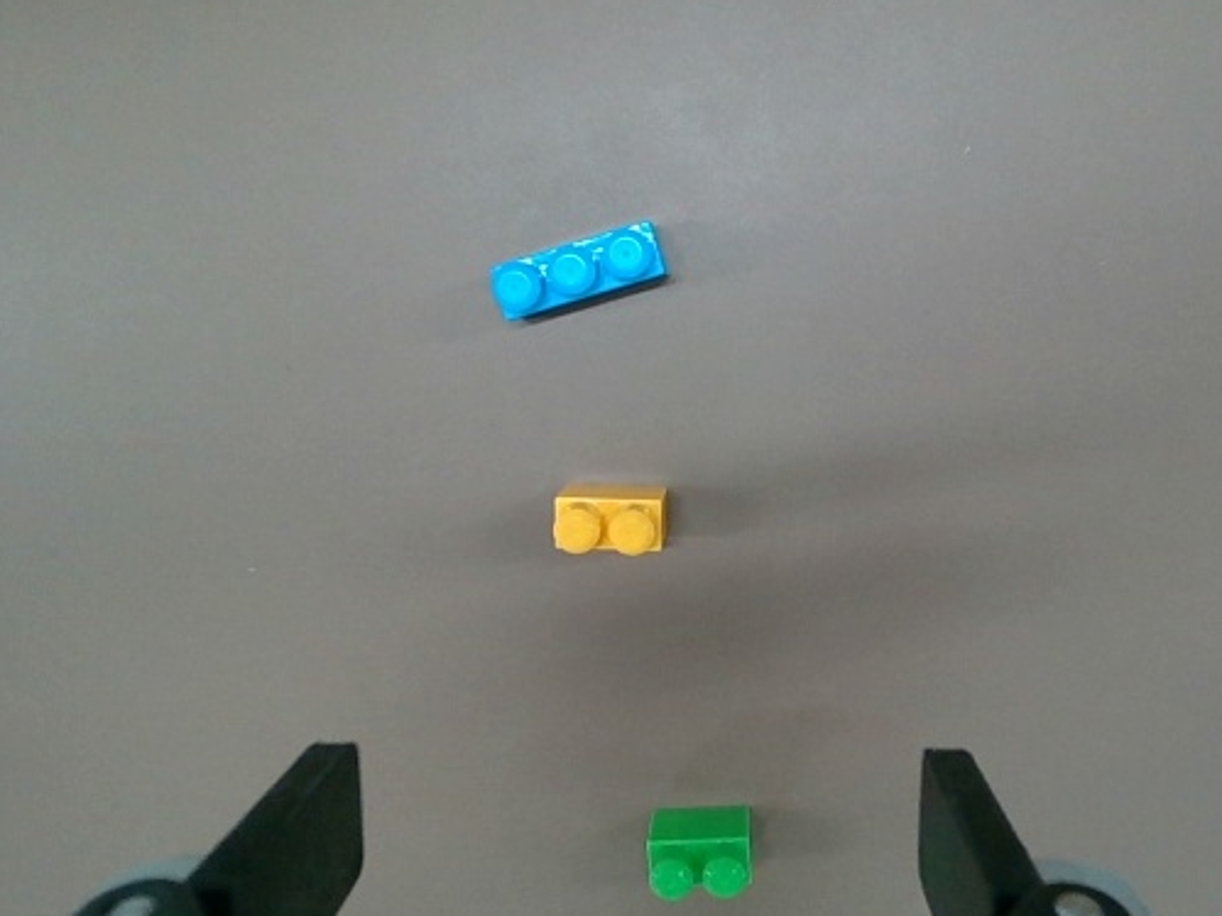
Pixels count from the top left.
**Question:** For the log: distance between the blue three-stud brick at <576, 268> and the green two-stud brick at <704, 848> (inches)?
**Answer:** 14.0 inches

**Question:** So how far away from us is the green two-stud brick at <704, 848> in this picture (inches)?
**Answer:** 22.6 inches

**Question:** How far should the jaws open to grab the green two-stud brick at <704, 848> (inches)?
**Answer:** 2.5 inches

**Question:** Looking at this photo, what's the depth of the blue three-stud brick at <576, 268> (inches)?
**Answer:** 20.6 inches

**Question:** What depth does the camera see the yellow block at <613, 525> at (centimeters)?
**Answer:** 54.2 centimeters

